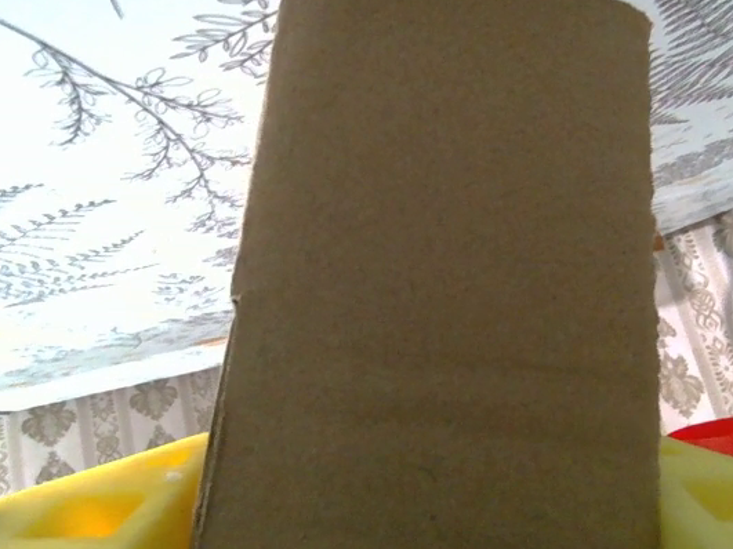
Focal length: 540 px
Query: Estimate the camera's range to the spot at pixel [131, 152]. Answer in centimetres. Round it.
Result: Approximately 12 centimetres.
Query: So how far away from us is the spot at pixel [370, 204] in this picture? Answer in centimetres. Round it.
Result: I'd say 7 centimetres.
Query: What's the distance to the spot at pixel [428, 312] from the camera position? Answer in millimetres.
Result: It's 67 millimetres away.
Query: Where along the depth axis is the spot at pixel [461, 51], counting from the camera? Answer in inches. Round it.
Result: 3 inches.
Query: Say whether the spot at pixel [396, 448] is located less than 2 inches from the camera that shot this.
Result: no
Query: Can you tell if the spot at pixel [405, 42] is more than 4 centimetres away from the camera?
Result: yes
